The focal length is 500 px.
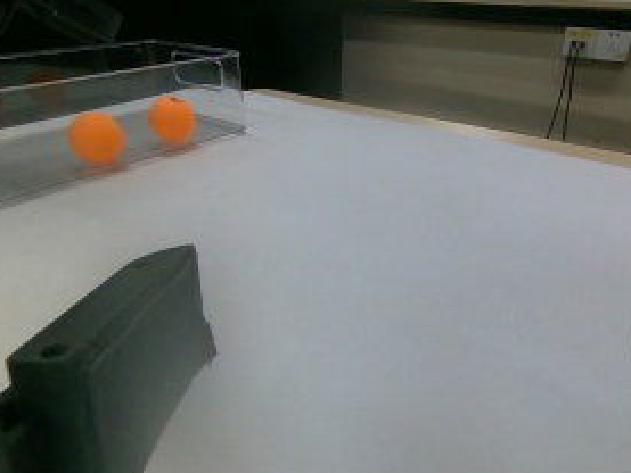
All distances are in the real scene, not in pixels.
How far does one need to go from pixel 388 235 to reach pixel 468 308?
0.273ft

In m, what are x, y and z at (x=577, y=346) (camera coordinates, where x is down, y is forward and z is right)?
(0.049, 0.205, 0.115)

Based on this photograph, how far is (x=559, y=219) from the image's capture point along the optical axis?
12.15 inches

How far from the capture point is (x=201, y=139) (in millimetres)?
472

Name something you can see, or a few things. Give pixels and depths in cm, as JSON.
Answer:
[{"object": "tray", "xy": [17, 167], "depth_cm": 37.2}]

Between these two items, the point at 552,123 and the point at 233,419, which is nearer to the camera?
the point at 233,419

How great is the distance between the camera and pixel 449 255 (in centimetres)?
27.9

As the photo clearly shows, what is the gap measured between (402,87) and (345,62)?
0.893ft

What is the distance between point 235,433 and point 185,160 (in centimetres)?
30.7

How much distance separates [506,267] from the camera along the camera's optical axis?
0.264 meters

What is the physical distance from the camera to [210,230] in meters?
0.324

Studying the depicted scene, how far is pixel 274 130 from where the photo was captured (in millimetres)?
513

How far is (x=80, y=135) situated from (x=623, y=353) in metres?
0.383

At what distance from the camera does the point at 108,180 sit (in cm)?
40.9

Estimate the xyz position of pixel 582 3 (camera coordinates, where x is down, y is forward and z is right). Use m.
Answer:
(-0.634, 1.253, 0.721)

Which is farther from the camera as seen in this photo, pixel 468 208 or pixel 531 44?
pixel 531 44

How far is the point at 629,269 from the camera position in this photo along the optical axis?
0.253 m

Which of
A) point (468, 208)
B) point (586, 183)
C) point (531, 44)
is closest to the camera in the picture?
point (468, 208)
